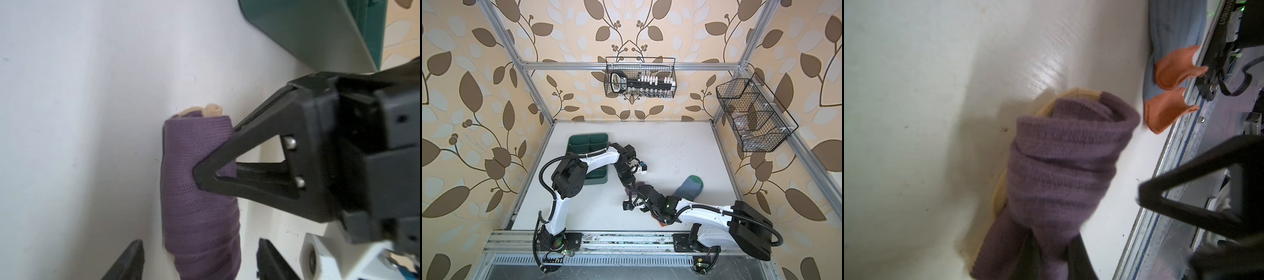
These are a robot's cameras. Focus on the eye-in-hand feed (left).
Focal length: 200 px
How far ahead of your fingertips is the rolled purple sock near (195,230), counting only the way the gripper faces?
Roughly 2.9 cm.

